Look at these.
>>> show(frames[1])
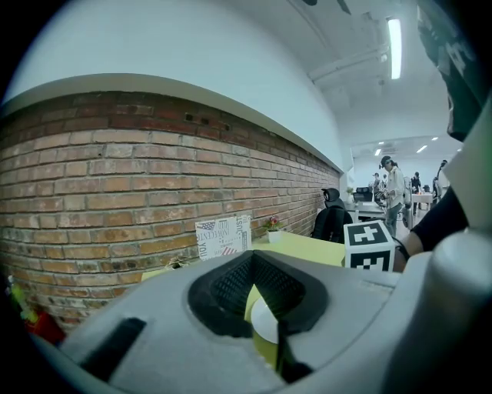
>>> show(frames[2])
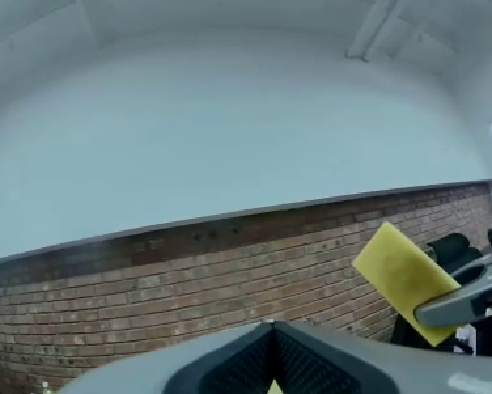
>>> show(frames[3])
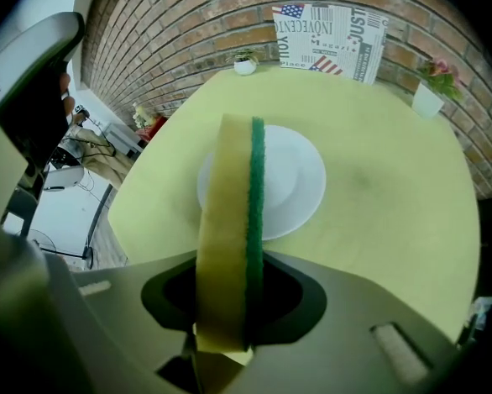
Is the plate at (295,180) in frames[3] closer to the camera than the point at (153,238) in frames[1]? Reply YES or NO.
YES
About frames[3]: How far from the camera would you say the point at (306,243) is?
118 mm
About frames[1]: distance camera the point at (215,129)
504 mm
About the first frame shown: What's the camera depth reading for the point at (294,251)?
496 mm
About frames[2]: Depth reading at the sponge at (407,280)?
160 mm
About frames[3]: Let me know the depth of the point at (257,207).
92 mm
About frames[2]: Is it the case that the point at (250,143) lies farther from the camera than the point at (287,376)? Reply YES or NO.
YES
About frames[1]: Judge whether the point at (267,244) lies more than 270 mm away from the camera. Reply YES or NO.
YES
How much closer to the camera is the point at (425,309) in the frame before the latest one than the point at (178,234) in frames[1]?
271 mm
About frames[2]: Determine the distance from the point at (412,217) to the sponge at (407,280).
1348 mm
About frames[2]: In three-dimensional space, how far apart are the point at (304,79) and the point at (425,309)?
1496 mm
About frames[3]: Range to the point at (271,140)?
163 mm
